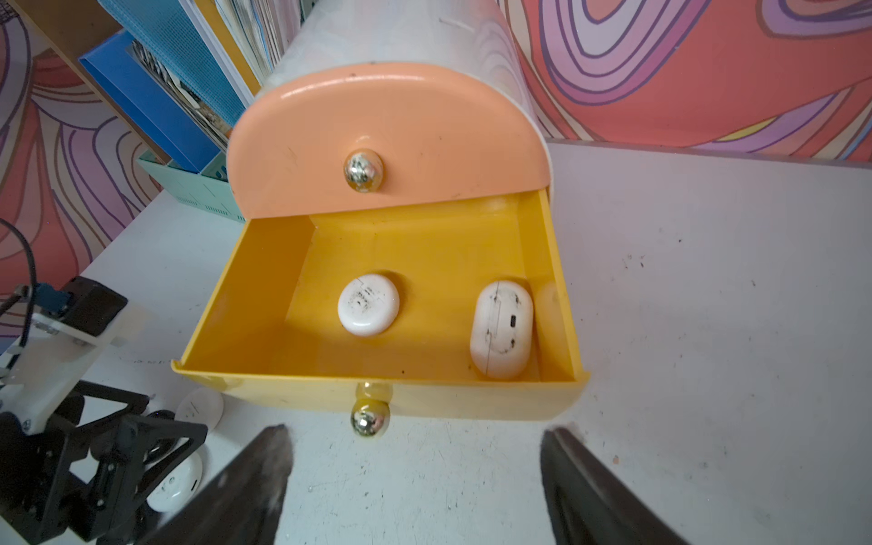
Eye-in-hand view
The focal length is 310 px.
distance from fingertips to the peach drawer at 387,136: 143 millimeters
finger-to-yellow drawer at 558,282 gap: 108 millimeters
measured fingertip distance to the oblong white case at 501,328: 126 millimeters
lateral correction for the round white case at 368,304: Left 44 millimeters
